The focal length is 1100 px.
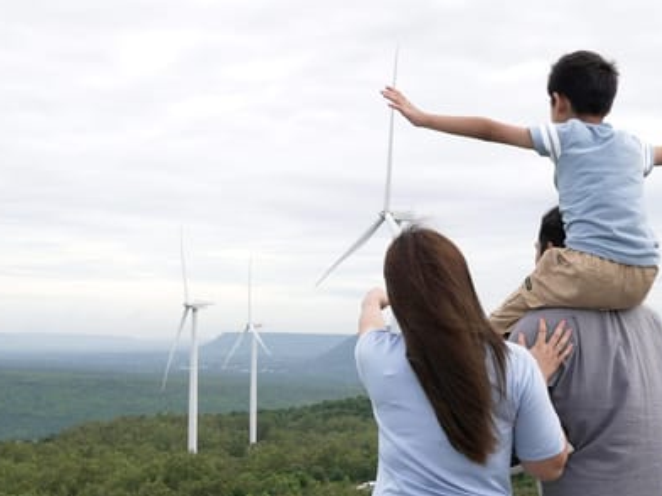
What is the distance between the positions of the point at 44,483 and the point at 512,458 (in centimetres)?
2264

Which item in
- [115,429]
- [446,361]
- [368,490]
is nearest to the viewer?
[446,361]

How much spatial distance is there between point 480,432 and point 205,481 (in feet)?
69.5

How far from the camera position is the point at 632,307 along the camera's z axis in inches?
132

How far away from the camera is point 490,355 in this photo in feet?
9.39

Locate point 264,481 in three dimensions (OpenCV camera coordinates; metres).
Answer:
(-1.47, 5.16, 24.20)

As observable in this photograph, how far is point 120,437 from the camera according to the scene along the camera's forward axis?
4636 cm

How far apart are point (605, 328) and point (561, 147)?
57cm

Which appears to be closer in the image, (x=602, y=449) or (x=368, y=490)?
(x=602, y=449)

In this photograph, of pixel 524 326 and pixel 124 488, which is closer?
pixel 524 326

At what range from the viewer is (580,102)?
11.2 feet

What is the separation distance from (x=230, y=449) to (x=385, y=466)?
41292 millimetres

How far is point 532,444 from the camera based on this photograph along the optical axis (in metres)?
2.91

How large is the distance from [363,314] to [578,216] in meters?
0.72

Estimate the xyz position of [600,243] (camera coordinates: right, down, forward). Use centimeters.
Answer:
(80, -1, 323)

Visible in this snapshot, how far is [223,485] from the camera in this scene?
23387 millimetres

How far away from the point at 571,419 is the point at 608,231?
57cm

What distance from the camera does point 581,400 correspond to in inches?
124

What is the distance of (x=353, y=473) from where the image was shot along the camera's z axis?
29.2 m

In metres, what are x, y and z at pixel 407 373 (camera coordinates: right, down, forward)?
(0.21, 0.34, 2.94)

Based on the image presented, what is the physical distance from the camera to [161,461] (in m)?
26.0

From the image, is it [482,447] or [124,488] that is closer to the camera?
[482,447]

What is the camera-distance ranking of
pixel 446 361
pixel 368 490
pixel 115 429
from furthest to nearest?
1. pixel 115 429
2. pixel 368 490
3. pixel 446 361
